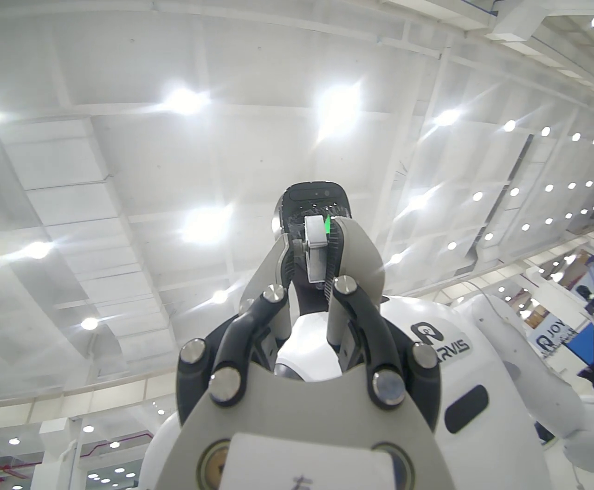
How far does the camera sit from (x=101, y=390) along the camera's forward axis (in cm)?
370.2

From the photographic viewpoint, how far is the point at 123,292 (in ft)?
12.648

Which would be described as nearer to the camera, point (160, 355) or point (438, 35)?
point (438, 35)

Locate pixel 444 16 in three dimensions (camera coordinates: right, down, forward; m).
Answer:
(2.074, -3.197, 3.080)

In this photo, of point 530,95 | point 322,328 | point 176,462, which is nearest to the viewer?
point 176,462

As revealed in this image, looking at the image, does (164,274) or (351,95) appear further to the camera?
(164,274)

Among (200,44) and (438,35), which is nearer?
(200,44)

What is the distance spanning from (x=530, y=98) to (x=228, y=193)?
5846 mm

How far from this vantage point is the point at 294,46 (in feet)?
10.223

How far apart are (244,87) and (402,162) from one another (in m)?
2.931

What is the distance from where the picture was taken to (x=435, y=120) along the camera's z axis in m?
3.784

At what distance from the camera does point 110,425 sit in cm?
372.0

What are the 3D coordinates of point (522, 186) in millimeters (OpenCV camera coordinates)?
(4747, -989, 4679)

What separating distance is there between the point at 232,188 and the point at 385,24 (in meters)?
3.375

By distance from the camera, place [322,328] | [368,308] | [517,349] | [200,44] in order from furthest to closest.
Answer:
[200,44]
[517,349]
[322,328]
[368,308]

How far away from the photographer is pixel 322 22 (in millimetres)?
2978

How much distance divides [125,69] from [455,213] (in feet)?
20.863

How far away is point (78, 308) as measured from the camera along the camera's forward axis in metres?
3.688

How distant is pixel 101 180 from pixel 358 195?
434.0 cm

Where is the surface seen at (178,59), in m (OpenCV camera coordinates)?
(-1.801, -2.475, 3.007)

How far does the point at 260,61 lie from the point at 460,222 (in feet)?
16.381

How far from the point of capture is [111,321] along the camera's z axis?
396.8 cm

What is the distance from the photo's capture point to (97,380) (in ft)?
12.785
